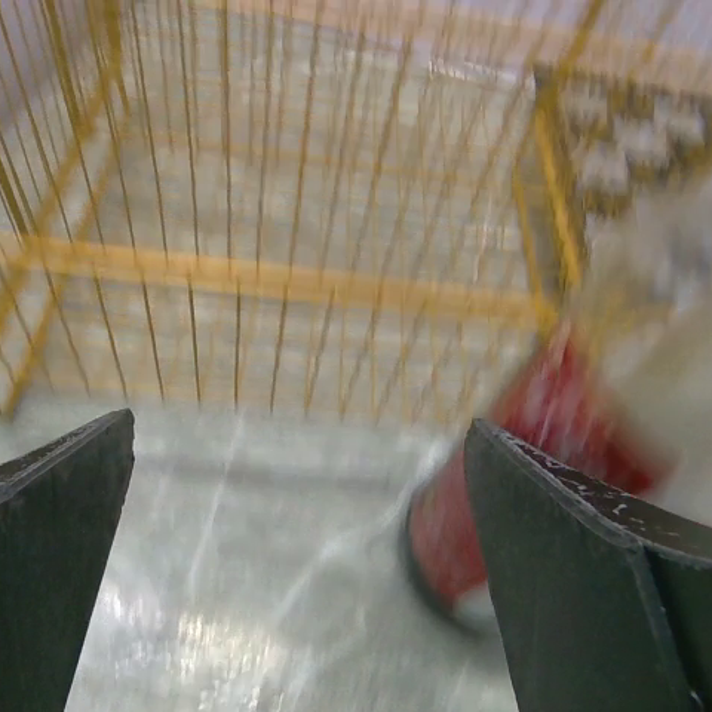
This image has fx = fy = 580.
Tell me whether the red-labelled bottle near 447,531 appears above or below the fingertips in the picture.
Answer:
below
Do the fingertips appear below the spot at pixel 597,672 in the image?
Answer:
no
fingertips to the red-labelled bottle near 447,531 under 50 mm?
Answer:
no
